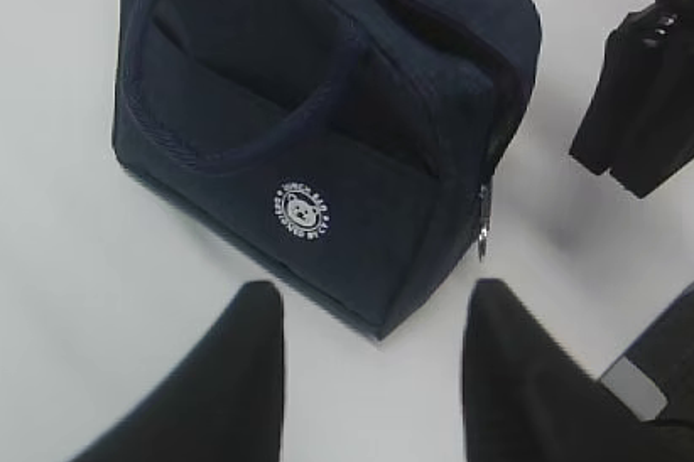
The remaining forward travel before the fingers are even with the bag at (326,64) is 28.2cm.
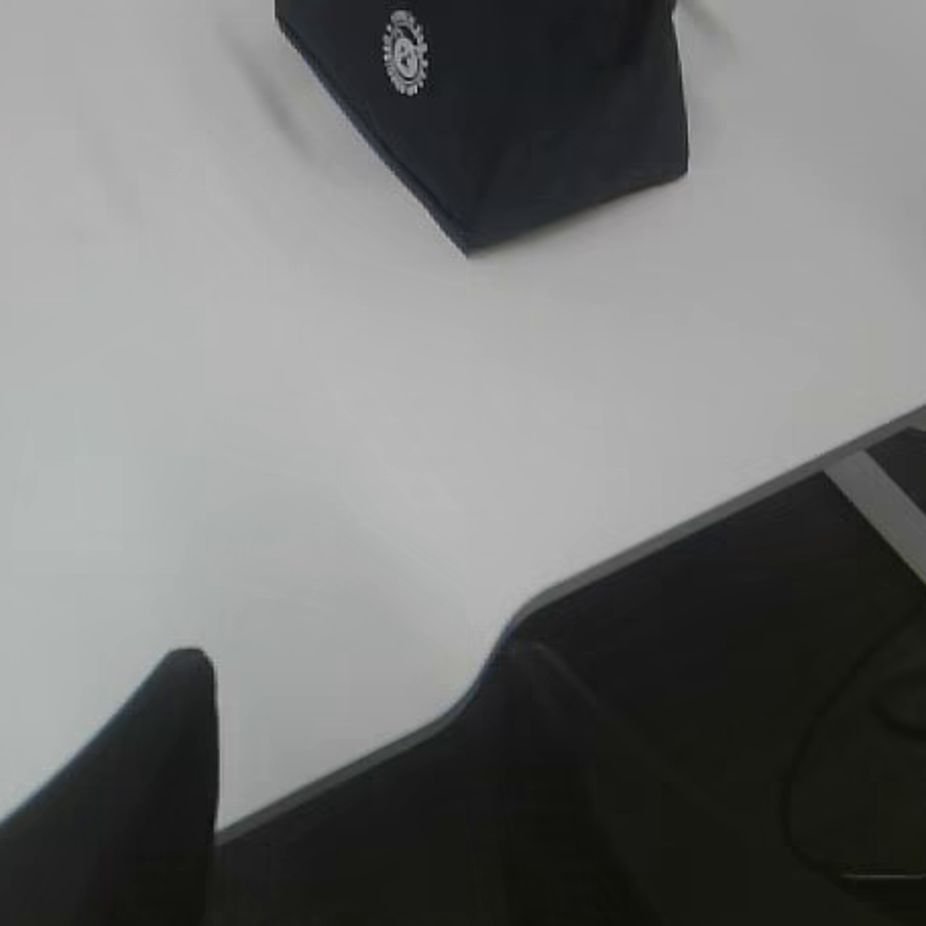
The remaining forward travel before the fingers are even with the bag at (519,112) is 33.1cm.
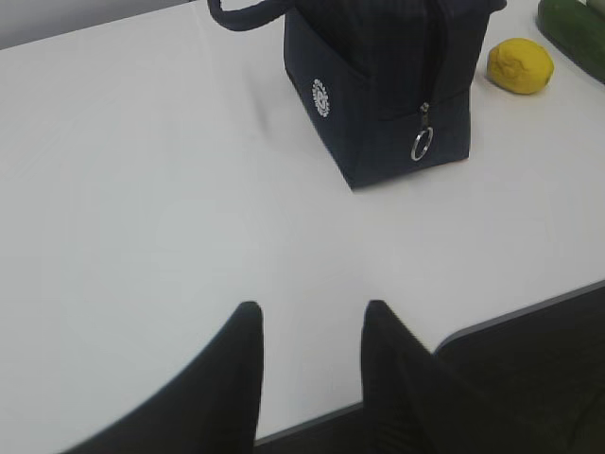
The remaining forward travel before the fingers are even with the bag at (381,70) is 26.5cm.
